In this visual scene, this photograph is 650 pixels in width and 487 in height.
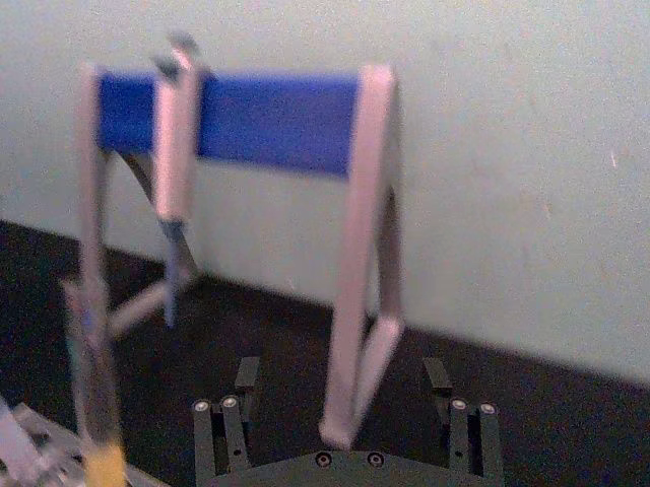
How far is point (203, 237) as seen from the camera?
0.535 meters

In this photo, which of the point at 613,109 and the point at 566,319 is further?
the point at 566,319

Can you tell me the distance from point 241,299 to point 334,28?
319mm

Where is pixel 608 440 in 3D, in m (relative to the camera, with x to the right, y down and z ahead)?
(0.227, 0.157, 0.315)

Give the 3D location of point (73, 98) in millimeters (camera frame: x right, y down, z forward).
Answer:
(-335, -195, 532)

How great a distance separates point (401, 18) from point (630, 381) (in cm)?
38.9

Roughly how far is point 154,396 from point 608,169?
1.424 feet

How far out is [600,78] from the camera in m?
0.297

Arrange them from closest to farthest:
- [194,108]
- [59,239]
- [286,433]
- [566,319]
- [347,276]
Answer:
[347,276], [194,108], [286,433], [566,319], [59,239]

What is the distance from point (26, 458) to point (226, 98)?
0.267 m

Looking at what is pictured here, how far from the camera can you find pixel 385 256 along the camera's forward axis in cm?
36.9

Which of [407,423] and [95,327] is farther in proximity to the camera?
[407,423]

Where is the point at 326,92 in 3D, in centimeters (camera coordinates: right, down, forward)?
(0.2, -10.2, 27.0)

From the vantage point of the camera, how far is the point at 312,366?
39.5cm

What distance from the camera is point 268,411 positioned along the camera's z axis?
1.140 ft

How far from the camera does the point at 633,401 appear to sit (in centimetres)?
34.9

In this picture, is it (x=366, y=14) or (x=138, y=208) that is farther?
(x=138, y=208)

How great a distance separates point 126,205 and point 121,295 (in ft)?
0.466

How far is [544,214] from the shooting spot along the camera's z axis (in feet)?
1.152

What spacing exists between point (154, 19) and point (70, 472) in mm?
427

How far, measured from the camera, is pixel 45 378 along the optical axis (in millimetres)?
383

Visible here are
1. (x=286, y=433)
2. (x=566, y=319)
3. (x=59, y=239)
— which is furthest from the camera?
(x=59, y=239)

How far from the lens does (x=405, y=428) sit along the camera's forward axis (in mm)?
329
